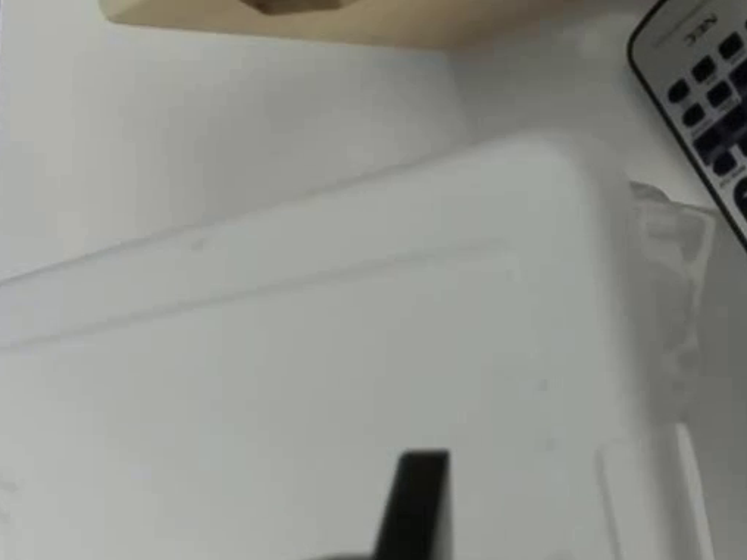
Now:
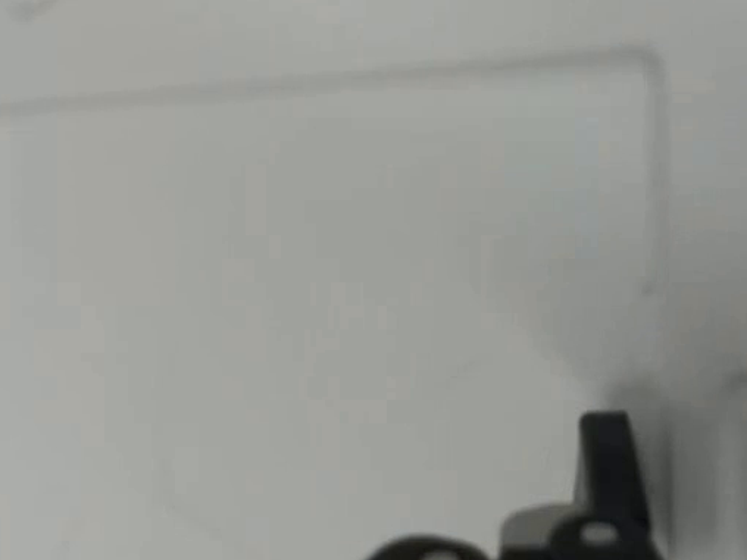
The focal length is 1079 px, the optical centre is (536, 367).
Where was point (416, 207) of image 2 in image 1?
[343, 424]
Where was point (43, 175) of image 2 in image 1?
[177, 435]
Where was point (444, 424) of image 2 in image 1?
hidden
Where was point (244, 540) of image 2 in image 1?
out of view
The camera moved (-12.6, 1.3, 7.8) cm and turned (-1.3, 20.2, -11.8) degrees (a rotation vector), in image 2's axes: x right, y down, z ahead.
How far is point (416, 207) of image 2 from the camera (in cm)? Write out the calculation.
Match in image 1: (343, 424)
Lens distortion: small
Corrected for the turn = (343, 424) rotated by (1.3, -20.2, 11.8) degrees = (-99, 316)
Disparity in x = -99 - 416 = -515 px
Pixels from centre = -99 - 536 = -635 px
Depth = (focal length · move right - pixels from centre · move ahead) / disparity = (1079 · (-12.6) - (-635) · 7.8) / (-515) = (-13595.4 - (-4953)) / (-515) = -8642.4 / (-515) = 16.8 cm
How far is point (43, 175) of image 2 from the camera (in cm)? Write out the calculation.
Match in image 1: (177, 435)
Lens distortion: small
Corrected for the turn = (177, 435) rotated by (1.3, -20.2, 11.8) degrees = (-328, 286)
Disparity in x = -328 - 43 = -371 px
Pixels from centre = -328 - 536 = -864 px
Depth = (focal length · move right - pixels from centre · move ahead) / disparity = (1079 · (-12.6) - (-864) · 7.8) / (-371) = (-13595.4 - (-6739.2)) / (-371) = -6856.2 / (-371) = 18.5 cm
